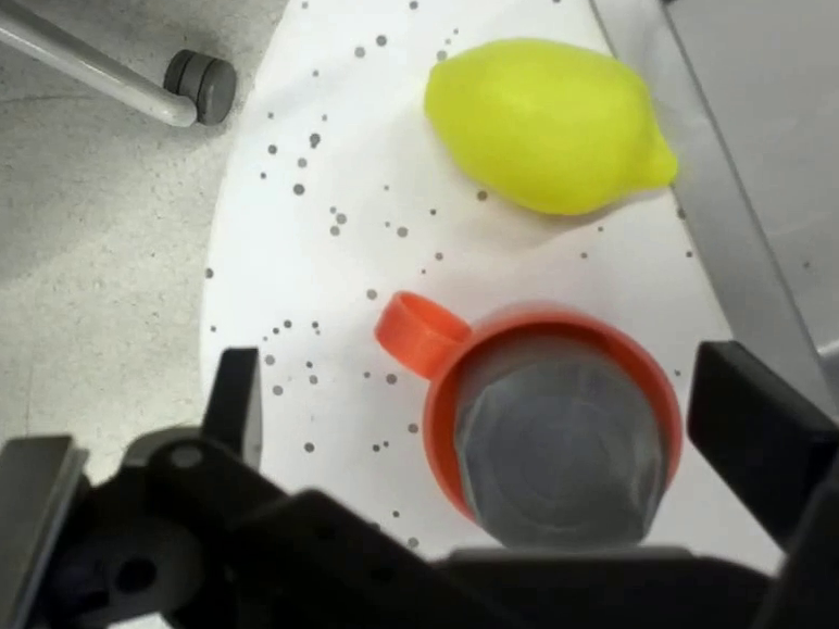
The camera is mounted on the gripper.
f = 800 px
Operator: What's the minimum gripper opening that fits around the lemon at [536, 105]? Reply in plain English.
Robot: I'd estimate 1.8 inches.
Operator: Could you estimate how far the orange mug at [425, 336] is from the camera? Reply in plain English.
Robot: Its depth is about 8.1 inches.
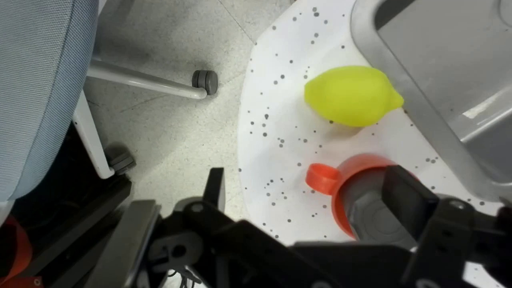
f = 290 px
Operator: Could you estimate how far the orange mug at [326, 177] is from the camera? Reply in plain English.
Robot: Its depth is about 7.6 inches.
